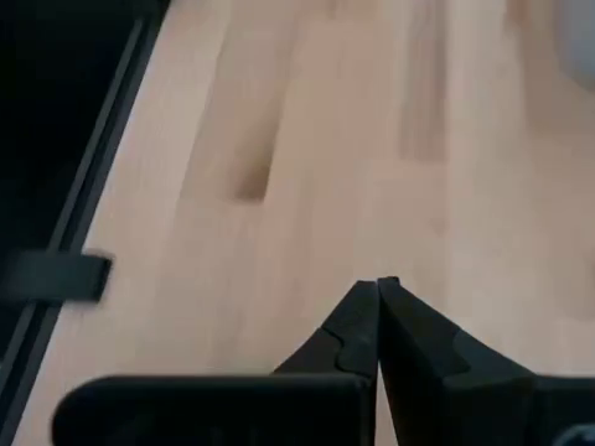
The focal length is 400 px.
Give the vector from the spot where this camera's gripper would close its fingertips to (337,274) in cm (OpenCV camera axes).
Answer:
(-0.1, 0.6, 8.7)

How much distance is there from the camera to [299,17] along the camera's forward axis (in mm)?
259

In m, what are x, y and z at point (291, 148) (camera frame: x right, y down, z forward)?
(-0.003, -0.042, 0.224)

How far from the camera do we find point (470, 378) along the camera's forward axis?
2.10 inches

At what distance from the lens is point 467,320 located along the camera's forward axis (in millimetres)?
177

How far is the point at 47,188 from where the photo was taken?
9.53 inches

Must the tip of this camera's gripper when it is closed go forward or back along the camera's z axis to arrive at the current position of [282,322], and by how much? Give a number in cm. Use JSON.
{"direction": "forward", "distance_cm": 8.3}

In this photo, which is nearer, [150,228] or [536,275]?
[536,275]

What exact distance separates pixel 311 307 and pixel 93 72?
0.209 metres

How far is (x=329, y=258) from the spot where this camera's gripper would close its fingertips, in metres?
0.091

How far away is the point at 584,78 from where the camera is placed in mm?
210

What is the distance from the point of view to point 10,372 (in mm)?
203

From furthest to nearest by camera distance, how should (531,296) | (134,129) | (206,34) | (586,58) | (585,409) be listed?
1. (206,34)
2. (134,129)
3. (586,58)
4. (531,296)
5. (585,409)

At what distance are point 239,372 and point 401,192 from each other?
4.62 inches

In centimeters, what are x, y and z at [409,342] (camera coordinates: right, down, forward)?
(2.0, 2.1, 6.8)

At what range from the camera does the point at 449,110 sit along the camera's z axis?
21.8 cm

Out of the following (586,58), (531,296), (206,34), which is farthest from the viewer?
(206,34)

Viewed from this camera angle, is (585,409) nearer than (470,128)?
Yes

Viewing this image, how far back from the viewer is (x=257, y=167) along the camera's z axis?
22.3cm

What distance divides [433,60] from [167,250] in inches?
7.30

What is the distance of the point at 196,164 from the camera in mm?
230

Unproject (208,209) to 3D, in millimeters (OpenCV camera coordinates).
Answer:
(-46, -7, 218)

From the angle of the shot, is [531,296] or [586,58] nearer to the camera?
[531,296]

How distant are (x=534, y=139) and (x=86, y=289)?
244 millimetres

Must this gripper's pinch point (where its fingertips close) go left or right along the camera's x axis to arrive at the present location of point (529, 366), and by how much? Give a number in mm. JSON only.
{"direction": "right", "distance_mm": 81}

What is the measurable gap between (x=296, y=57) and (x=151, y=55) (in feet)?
0.309

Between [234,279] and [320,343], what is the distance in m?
0.138
